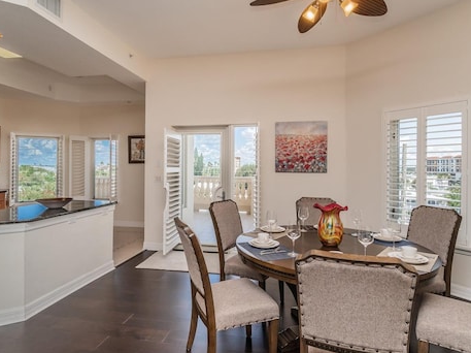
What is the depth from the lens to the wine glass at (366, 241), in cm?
205.3
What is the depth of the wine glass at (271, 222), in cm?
261.1
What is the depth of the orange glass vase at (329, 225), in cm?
216.0
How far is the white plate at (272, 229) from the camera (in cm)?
268.2
